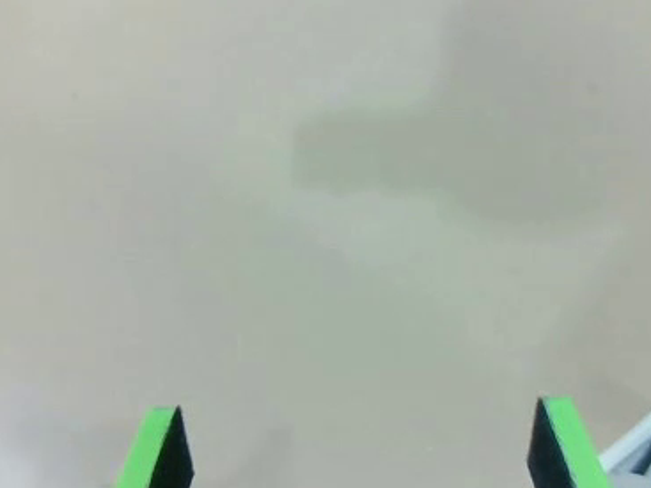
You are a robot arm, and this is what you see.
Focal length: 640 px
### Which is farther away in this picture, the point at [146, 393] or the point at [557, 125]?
the point at [146, 393]

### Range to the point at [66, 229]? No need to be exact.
33 cm

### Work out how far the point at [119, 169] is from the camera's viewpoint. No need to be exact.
31 cm

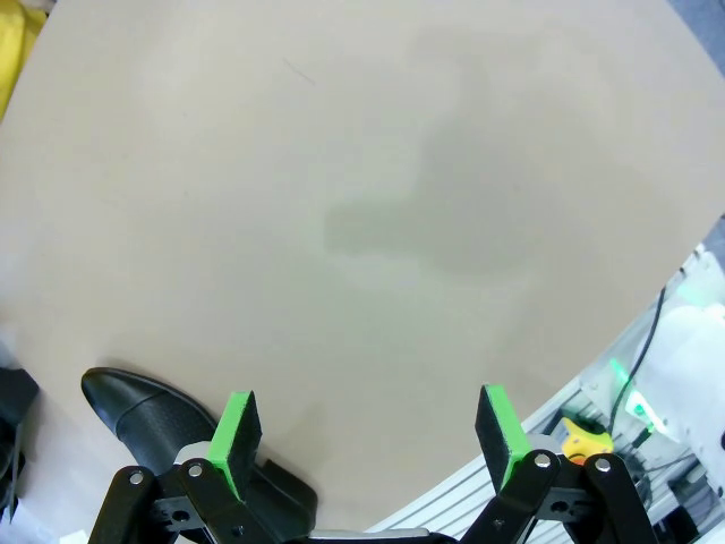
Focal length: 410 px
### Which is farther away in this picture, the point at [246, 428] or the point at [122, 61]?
the point at [122, 61]

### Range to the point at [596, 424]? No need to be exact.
46 cm

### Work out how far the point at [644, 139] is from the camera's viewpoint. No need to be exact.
24 cm

